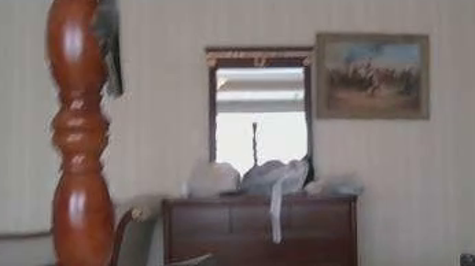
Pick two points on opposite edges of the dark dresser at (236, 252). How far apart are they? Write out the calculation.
True size ≈ 113.6 cm
Edges: (164, 254), (355, 249)
Size in pixels = √((355 - 164)² + (254 - 249)²) = 191 px
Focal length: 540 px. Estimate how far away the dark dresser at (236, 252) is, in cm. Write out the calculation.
Distance = focal length × true size / size in pixels = 540 × 113.6 / 191 = 321.2 cm
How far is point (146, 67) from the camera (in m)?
3.76
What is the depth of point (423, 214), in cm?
381.6
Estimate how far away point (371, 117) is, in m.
3.83
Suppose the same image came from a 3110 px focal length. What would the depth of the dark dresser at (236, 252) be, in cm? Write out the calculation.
Distance = focal length × true size / size in pixels = 3110 × 113.6 / 191 = 1849.7 cm
